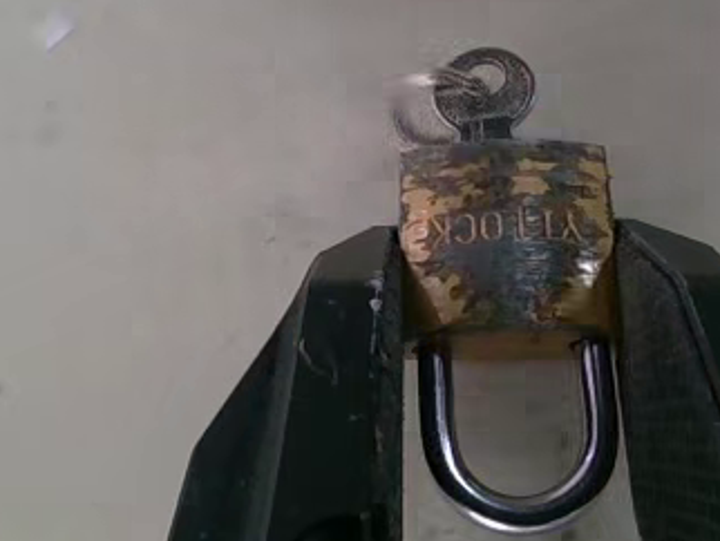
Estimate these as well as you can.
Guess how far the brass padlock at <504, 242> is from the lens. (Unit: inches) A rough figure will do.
3 in.
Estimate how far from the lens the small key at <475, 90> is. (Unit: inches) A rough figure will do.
4 in.
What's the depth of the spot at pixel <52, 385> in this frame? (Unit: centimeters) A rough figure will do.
11 cm.
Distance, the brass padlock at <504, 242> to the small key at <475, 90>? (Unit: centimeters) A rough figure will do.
2 cm.
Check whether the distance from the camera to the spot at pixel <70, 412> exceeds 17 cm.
No.
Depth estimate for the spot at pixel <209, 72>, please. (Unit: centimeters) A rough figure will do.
13 cm.
